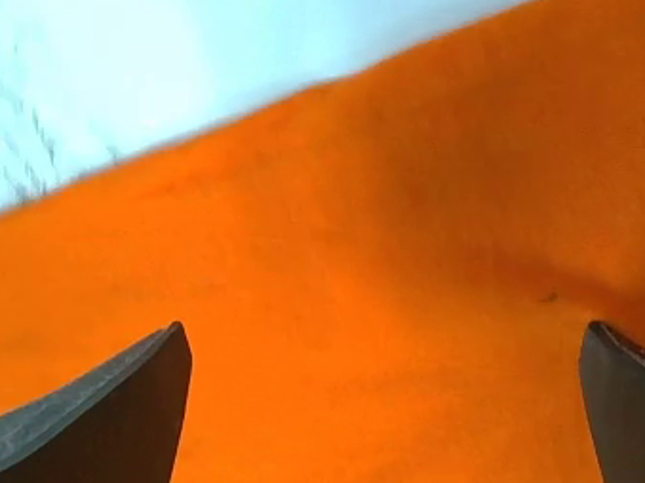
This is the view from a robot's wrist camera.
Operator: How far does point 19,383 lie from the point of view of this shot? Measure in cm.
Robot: Around 27.3 cm.
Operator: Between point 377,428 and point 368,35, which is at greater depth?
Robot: Point 377,428.
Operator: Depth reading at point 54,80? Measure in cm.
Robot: Around 21.2 cm.
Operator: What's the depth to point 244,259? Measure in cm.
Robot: Around 19.5 cm.
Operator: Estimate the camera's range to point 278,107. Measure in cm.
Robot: Around 17.3 cm.
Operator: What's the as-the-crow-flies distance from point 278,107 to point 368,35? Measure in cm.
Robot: Around 3.0 cm.
